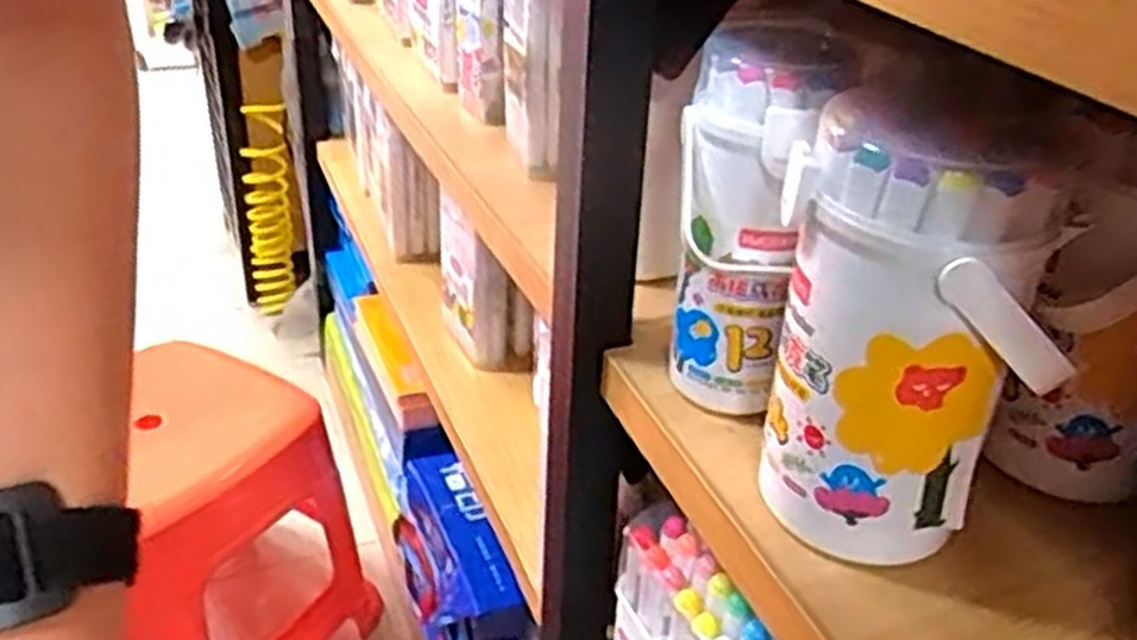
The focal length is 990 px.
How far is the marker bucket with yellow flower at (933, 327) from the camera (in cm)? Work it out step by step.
Edges: (915, 86), (873, 564)
Real size ~ 16.4 cm
Apparent size = sqrt((915 - 873)**2 + (564 - 86)**2) = 480 px
Depth = focal length * real size / apparent size = 990 * 16.4 / 480 = 33.8 cm
